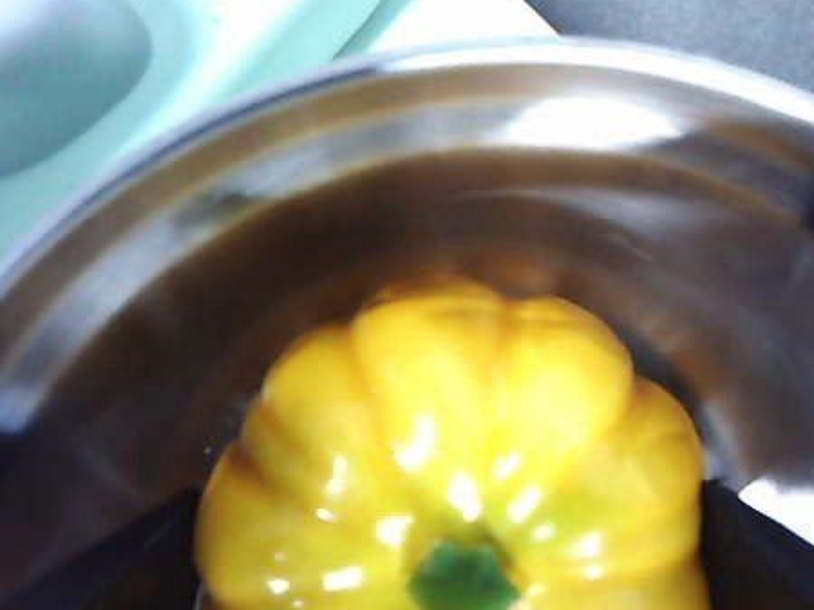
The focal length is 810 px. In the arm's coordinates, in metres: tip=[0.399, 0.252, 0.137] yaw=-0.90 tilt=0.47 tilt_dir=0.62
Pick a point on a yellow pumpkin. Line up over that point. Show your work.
Yellow pumpkin: at (451, 447)
Where the gripper would land: (455, 513)
Offset right in the picture: about -0.003 m
Offset up in the picture: about 0.011 m
Picture right, in the arm's axes = (cos(yaw), sin(yaw)) = (cos(-0.90), sin(-0.90)) = (0.622, -0.783)
Picture up, in the arm's axes = (-sin(yaw), cos(yaw)) = (0.783, 0.622)
Move = offset right * picture right + offset up * picture up = -0.003 * (0.622, -0.783) + 0.011 * (0.783, 0.622) = (0.007, 0.009) m
New position = tip + move = (0.399, 0.252) + (0.007, 0.009) = (0.406, 0.261) m
Distance to move = sqrt(0.007^2 + 0.009^2) = 0.011 m
Lined up before moving (within 0.02 m)? 0.011 < 0.02, so yes
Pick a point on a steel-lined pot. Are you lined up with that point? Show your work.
Steel-lined pot: at (398, 158)
Where the gripper would land: (455, 513)
Offset right in the picture: about -0.009 m
Offset up in the picture: about 0.047 m
Picture right, in the arm's axes = (cos(yaw), sin(yaw)) = (cos(-0.90), sin(-0.90)) = (0.622, -0.783)
Picture up, in the arm's axes = (-sin(yaw), cos(yaw)) = (0.783, 0.622)
Move = offset right * picture right + offset up * picture up = -0.009 * (0.622, -0.783) + 0.047 * (0.783, 0.622) = (0.031, 0.036) m
New position = tip + move = (0.399, 0.252) + (0.031, 0.036) = (0.430, 0.288) m
Distance to move = sqrt(0.031^2 + 0.036^2) = 0.048 m
Lined up (within 0.02 m)? 0.048 >= 0.02, so no
